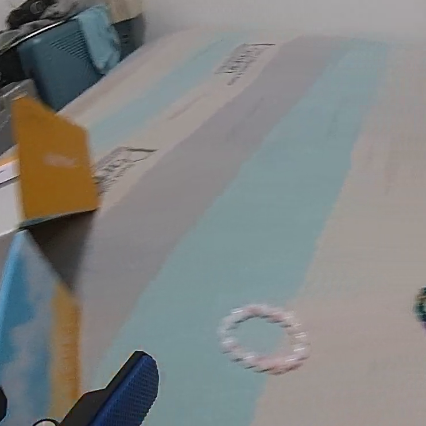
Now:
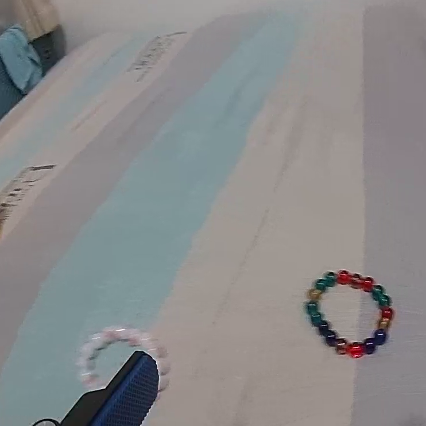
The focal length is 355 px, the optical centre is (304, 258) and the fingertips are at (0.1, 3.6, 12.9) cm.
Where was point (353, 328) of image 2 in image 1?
out of view
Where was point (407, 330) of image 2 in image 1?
out of view
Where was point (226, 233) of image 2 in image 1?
[346, 240]
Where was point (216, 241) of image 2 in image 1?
[339, 245]
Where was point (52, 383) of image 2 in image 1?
[189, 348]
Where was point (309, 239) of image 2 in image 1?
[413, 255]
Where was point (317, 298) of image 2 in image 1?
[424, 301]
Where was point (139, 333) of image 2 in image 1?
[282, 311]
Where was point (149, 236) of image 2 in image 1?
[276, 231]
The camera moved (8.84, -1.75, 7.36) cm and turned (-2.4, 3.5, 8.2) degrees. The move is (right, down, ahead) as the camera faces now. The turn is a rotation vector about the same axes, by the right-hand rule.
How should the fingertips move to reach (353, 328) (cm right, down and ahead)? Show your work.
In image 1: out of view, so can't triangulate
Depth by eye ≈ 23.6 cm
Right of the camera = (x − centre x) × depth ÷ focal length = (353 − 304) × 23.6 ÷ 355 = 3.3 cm
Down from the camera = (y − centre y) × depth ÷ focal length = (328 − 258) × 23.6 ÷ 355 = 4.7 cm
Offset = (right, down, depth) − fingertips = (3.3, 4.7, 23.6) − (0.1, 3.6, 12.9) = (3.2, 1.1, 10.7) cm
Between the fingers? no
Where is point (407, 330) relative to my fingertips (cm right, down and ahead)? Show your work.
In image 1: out of view, so can't triangulate
Depth by eye ≈ 23.2 cm
Right of the camera ≈ 7.1 cm
Down from the camera ≈ 4.9 cm
Offset = (right, down, depth) − fingertips = (7.1, 4.9, 23.2) − (0.1, 3.6, 12.9) = (7.0, 1.3, 10.3) cm
Between the fingers? no
